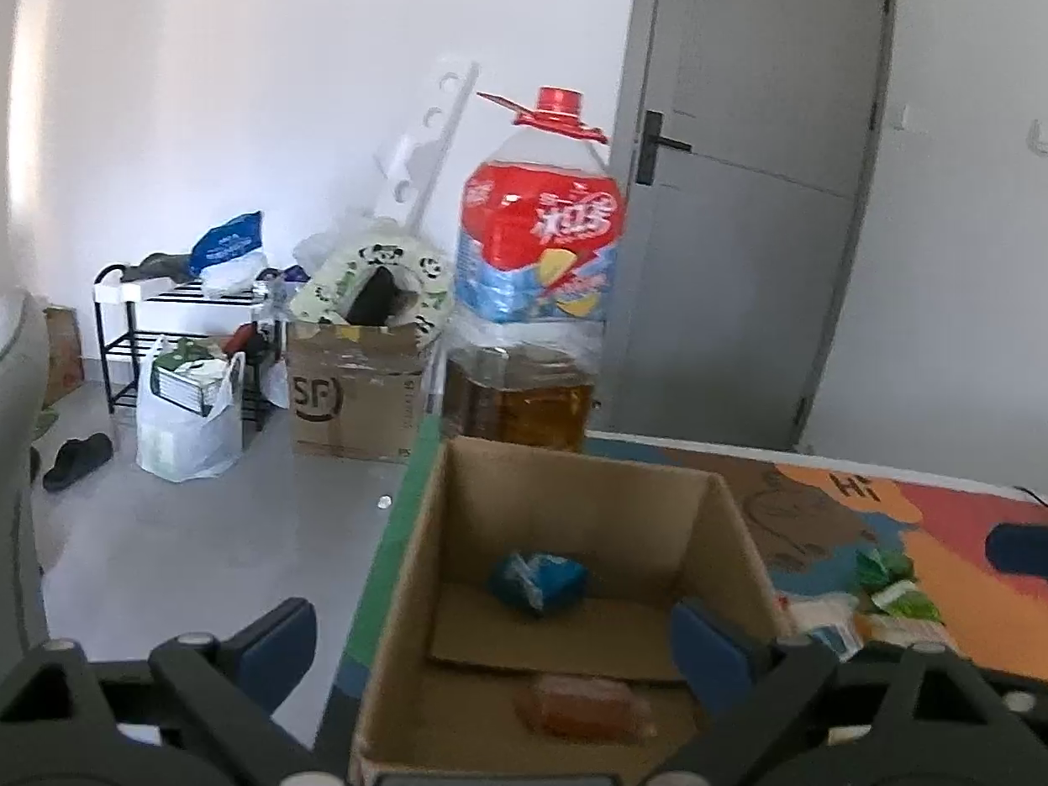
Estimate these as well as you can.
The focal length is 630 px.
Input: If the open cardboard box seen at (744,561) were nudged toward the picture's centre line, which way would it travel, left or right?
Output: Left.
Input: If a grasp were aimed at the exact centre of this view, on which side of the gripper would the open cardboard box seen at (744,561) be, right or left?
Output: Right.
